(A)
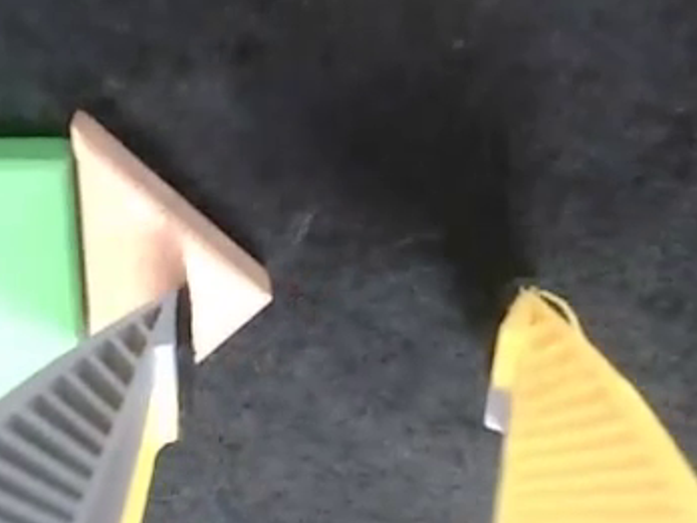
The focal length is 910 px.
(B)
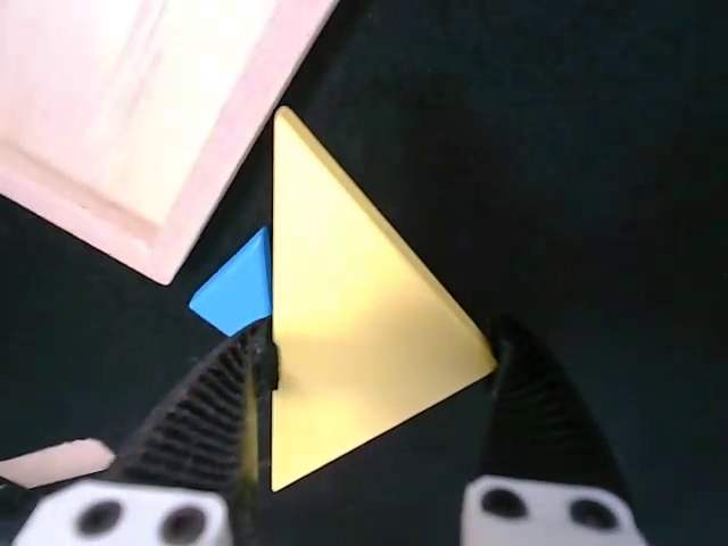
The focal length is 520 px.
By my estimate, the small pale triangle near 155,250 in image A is 11.5 cm from the camera.
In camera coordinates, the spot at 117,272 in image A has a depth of 11.6 cm.
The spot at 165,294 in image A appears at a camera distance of 11.8 cm.
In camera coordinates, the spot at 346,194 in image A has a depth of 11.9 cm.
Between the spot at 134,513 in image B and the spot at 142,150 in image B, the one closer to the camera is the spot at 134,513 in image B.
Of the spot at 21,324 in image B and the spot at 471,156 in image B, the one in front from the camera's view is the spot at 471,156 in image B.
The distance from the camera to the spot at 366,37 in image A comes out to 10.9 cm.
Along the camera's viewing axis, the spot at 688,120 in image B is 12.5 cm out.
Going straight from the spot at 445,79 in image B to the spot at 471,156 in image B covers 2.1 cm.
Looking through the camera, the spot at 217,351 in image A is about 12.8 cm away.
